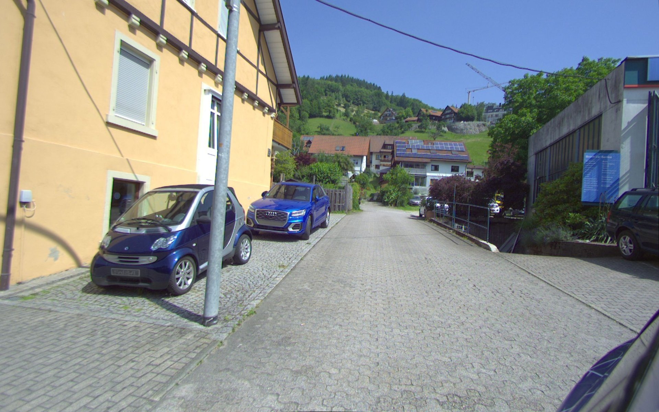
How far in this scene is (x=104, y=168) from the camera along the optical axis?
265 inches

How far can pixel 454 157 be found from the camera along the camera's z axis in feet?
224

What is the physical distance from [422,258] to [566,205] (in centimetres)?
649

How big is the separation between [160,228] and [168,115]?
4.37 meters

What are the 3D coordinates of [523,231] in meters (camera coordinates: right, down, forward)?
(6.88, 1.00, 11.80)

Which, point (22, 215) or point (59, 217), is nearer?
point (22, 215)

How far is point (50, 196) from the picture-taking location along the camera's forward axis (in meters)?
5.77

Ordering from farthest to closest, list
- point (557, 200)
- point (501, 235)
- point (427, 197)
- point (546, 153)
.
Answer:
point (427, 197) → point (501, 235) → point (546, 153) → point (557, 200)

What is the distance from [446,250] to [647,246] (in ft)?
12.6

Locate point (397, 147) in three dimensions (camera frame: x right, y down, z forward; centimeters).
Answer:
(1538, -1103, 7201)

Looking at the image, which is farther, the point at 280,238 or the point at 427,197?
the point at 427,197

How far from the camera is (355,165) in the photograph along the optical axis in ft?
249

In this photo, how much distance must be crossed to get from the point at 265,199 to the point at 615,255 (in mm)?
8615

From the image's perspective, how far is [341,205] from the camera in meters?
19.9

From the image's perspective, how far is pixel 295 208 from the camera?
29.8 feet

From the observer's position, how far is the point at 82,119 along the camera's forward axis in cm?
628

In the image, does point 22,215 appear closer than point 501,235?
Yes

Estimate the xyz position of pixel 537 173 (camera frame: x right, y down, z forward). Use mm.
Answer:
(11375, -1463, 18227)

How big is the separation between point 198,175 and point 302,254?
396 cm

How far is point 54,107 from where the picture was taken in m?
5.82

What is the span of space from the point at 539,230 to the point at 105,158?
11920 millimetres

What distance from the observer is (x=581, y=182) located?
10.8 m

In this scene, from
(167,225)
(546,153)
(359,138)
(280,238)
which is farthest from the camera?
(359,138)
